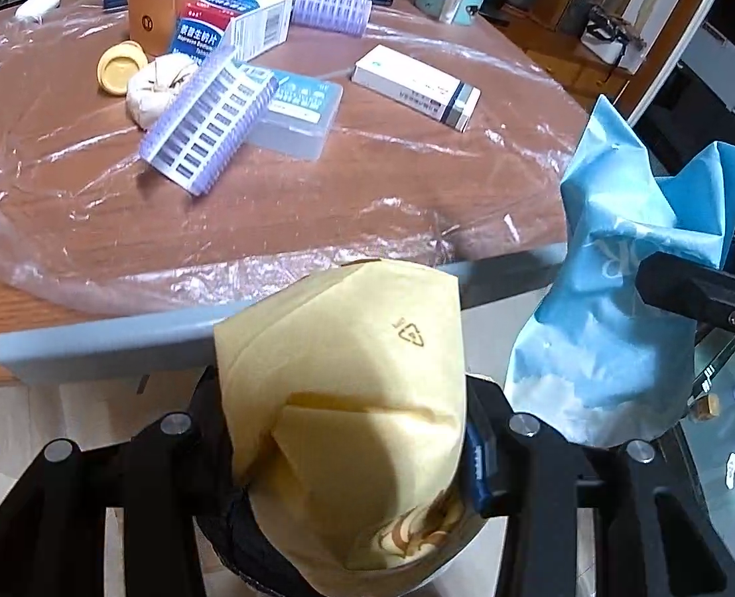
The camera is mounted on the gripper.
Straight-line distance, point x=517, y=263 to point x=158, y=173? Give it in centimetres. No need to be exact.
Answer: Around 20 cm
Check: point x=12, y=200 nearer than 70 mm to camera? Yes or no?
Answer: No
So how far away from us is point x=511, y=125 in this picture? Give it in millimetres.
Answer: Around 309 mm
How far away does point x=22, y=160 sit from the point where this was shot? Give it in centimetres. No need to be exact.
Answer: Around 17 cm
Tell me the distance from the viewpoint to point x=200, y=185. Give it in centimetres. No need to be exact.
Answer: Around 18 cm
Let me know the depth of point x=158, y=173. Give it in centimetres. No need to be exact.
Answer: Around 19 cm
